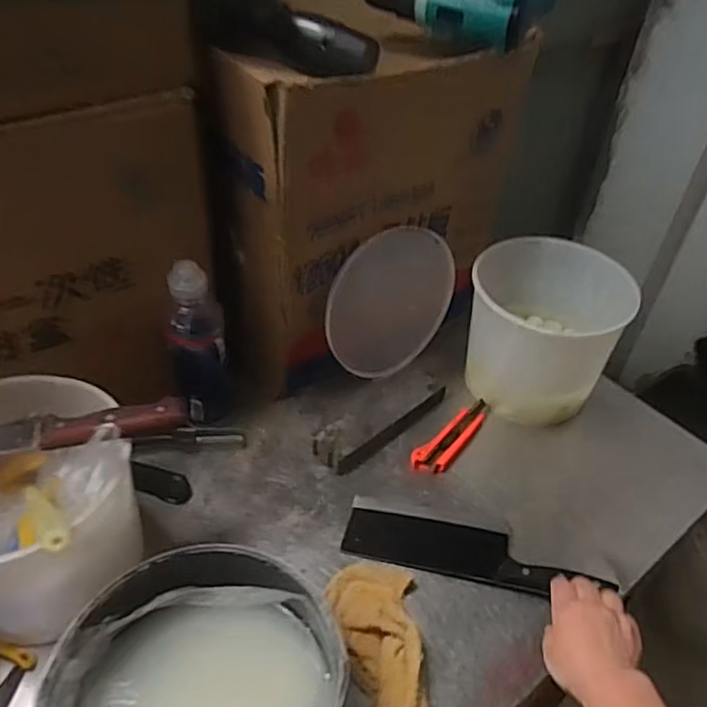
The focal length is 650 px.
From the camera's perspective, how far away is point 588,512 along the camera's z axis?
2.584 ft

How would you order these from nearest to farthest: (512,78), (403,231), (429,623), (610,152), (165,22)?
(165,22)
(429,623)
(512,78)
(403,231)
(610,152)

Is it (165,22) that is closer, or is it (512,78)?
(165,22)

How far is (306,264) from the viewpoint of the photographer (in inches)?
30.53

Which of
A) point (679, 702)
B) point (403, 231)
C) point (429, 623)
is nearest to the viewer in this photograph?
point (429, 623)

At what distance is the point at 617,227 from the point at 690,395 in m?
0.543

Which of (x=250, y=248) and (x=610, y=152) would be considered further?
(x=610, y=152)

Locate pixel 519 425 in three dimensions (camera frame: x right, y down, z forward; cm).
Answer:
(22.7, 9.9, 87.7)

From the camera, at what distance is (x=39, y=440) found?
0.591 m

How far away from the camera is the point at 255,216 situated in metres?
0.747

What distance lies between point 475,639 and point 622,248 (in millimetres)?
1315

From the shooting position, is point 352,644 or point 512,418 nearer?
point 352,644

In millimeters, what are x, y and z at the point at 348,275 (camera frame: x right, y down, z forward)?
(-5, -99, 830)

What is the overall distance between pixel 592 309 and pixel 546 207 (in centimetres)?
89.0

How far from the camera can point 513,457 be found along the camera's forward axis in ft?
2.786

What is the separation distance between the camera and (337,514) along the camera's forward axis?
76.0 centimetres

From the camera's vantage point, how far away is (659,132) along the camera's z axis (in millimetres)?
1513

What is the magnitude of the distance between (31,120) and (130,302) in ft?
0.745

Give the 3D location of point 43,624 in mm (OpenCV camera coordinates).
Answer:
(-286, 251, 609)

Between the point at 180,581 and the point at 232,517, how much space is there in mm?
147

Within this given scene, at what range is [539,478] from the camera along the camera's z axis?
837 mm

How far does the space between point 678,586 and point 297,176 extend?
4.062 feet

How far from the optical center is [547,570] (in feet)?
2.244
